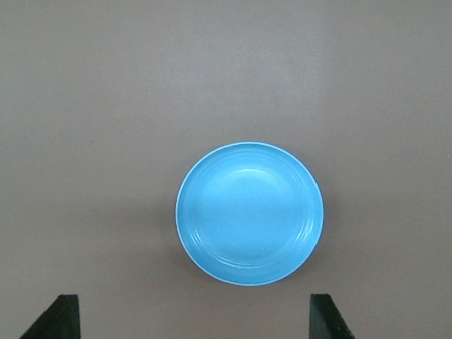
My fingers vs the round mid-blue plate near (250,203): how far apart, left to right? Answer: Right 0.050 meters.
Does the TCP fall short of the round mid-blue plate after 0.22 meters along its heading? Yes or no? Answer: Yes.
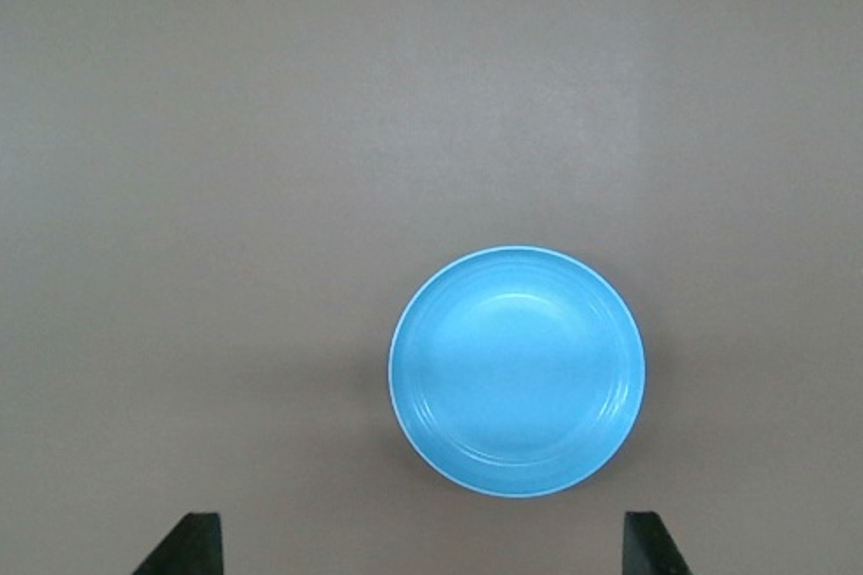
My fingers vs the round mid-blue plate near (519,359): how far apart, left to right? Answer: Right 0.050 meters.
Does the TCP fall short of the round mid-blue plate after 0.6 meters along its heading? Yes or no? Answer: No.
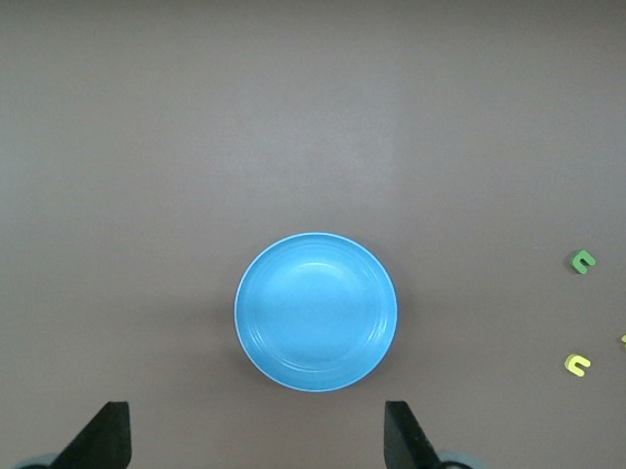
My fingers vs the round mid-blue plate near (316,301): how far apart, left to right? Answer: Right 0.048 meters.
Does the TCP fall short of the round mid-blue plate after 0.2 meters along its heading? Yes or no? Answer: Yes.
